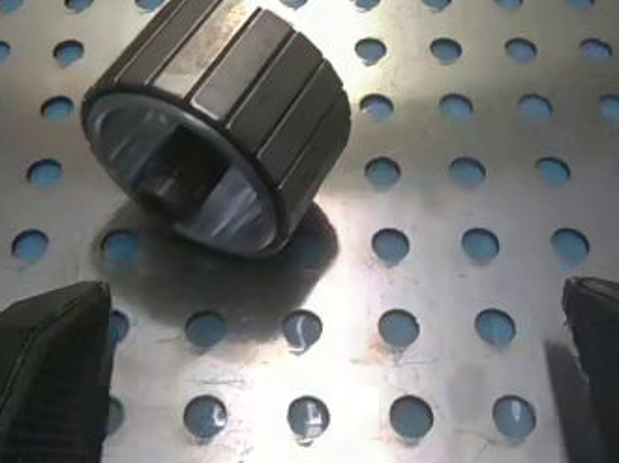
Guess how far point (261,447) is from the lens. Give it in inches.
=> 4.0 inches
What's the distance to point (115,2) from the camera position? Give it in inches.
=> 5.9 inches
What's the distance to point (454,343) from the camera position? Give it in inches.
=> 4.5 inches
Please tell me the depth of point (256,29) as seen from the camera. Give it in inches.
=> 4.0 inches
